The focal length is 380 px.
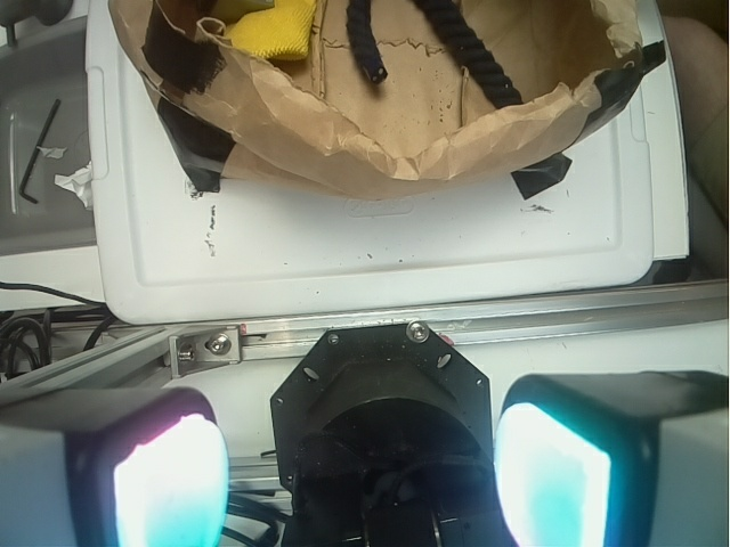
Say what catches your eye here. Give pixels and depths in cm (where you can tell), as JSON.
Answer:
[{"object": "blue rope", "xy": [477, 51]}, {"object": "aluminium rail", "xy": [479, 324], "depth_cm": 28.3}, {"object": "basket", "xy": [376, 143]}, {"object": "white board", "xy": [376, 245]}]

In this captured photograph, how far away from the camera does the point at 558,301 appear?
282mm

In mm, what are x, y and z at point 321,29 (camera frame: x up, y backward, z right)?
(187, -273, -19)

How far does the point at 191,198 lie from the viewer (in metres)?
0.290

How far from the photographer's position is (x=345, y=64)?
0.908 ft

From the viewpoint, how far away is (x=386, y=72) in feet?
0.900

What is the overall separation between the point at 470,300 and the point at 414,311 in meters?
0.044

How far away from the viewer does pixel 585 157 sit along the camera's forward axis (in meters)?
0.286

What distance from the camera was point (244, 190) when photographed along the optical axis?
288 millimetres

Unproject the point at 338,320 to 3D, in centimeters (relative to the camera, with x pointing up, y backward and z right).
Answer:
(-3.1, -28.4, -0.6)

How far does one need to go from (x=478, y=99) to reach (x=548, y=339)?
189 mm

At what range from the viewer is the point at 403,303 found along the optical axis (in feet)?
0.931

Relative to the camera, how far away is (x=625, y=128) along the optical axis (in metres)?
0.287
